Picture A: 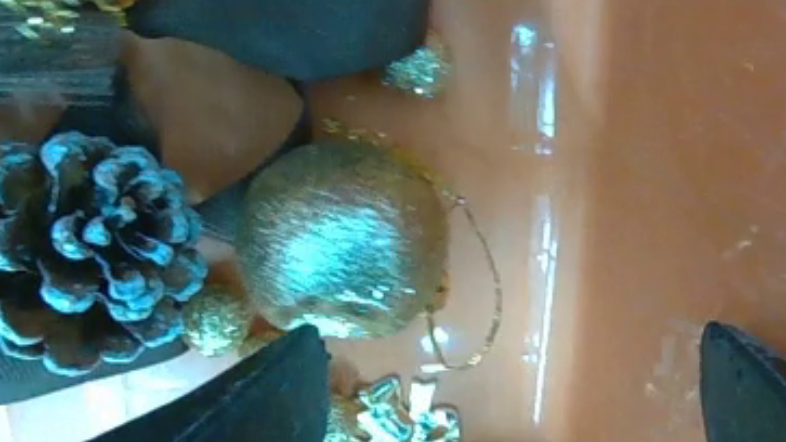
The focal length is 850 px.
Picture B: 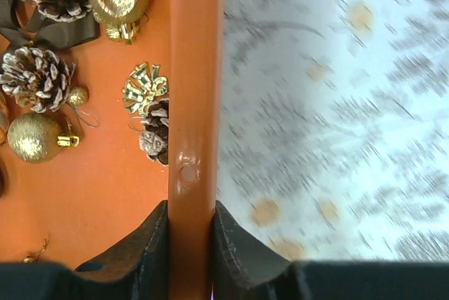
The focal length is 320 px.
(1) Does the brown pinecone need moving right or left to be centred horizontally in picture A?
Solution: Right.
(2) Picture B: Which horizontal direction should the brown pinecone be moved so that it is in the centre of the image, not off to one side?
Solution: Right.
